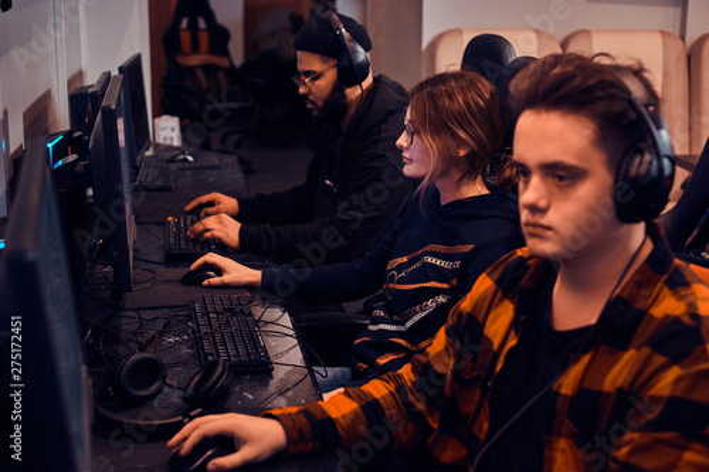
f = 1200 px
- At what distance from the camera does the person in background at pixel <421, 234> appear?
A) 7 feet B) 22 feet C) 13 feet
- A)
